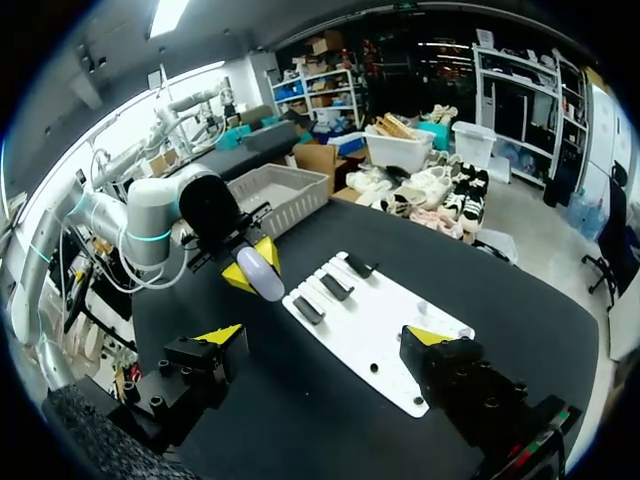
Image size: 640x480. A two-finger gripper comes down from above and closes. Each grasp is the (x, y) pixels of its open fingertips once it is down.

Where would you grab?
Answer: [[328, 300], [346, 284]]

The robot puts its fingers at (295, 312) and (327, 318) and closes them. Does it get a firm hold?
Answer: No

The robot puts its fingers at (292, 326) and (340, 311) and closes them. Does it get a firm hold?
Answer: Yes

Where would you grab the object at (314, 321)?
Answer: [[301, 324], [320, 307]]

